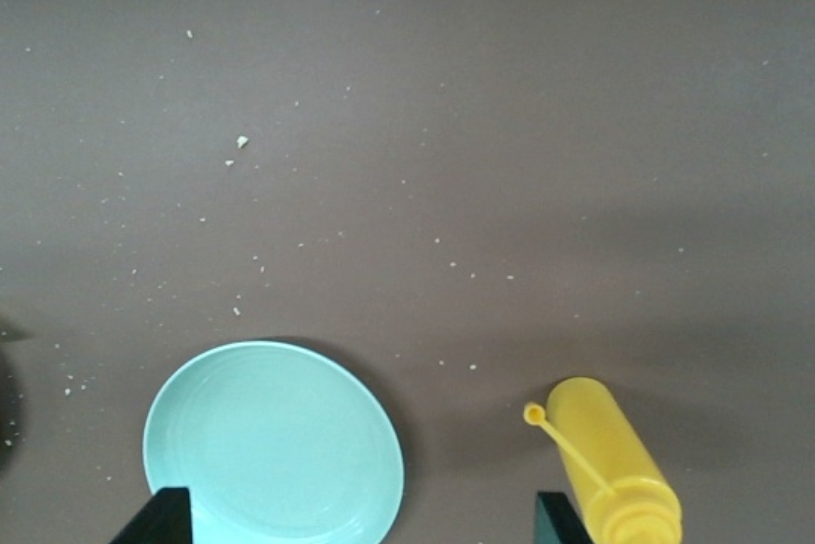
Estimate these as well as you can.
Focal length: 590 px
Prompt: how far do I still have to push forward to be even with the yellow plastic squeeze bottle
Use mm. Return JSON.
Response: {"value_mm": 107}

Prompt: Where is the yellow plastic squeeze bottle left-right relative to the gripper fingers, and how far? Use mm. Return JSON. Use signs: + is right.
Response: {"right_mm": 117}

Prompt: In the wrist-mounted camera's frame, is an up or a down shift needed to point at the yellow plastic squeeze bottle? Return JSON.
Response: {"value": "down"}

